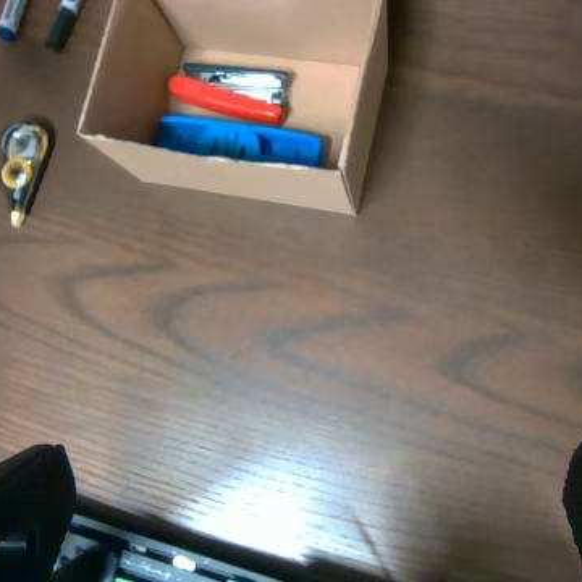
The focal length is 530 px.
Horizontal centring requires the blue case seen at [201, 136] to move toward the right.
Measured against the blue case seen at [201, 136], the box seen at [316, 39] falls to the right in the image.
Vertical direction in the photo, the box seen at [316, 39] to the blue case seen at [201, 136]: down.
